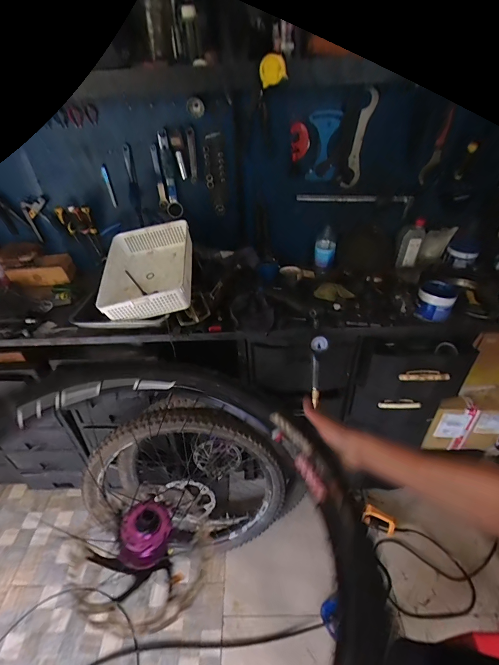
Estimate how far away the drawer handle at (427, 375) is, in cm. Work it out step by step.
Endpoints: (398, 375), (450, 375)
Actual size ≈ 15.0 cm
Size in pixels = 450 − 398 = 52 px
Focal length ≈ 340 px
Depth = focal length × actual size / size in pixels = 340 × 15.0 / 52 = 98.1 cm
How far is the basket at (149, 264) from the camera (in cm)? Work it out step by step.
Endpoints: (144, 227), (144, 319)
Actual size ≈ 28.1 cm
Size in pixels = 319 − 227 = 92 px
Depth = focal length × actual size / size in pixels = 340 × 28.1 / 92 = 103.8 cm
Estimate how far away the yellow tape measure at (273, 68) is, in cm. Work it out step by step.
Endpoints: (272, 52), (272, 86)
Actual size ≈ 7.8 cm
Size in pixels = 86 − 52 = 34 px
Depth = focal length × actual size / size in pixels = 340 × 7.8 / 34 = 78.0 cm
